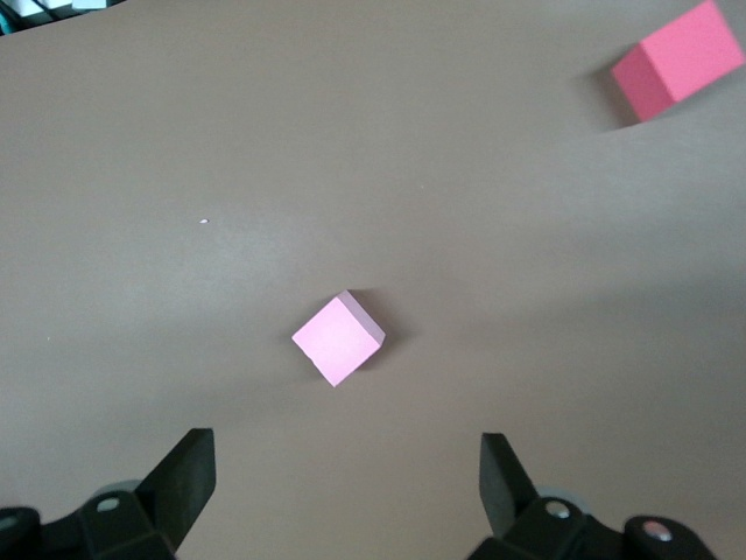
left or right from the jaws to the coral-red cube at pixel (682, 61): right
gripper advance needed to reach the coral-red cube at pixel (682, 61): 22.7 centimetres
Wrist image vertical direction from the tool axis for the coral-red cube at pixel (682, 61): up
